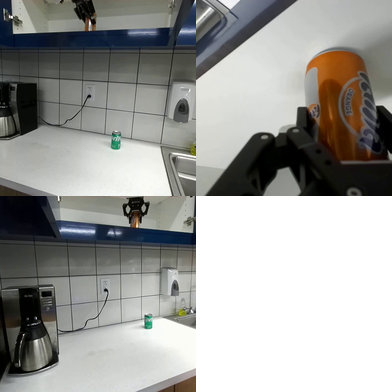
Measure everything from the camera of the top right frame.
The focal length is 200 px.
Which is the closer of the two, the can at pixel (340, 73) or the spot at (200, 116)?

The can at pixel (340, 73)

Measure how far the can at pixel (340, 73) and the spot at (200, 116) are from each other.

0.185 meters

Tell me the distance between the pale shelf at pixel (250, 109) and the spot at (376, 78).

0.148 meters

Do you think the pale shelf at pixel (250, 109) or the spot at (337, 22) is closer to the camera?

The spot at (337, 22)

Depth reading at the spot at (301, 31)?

0.150 meters

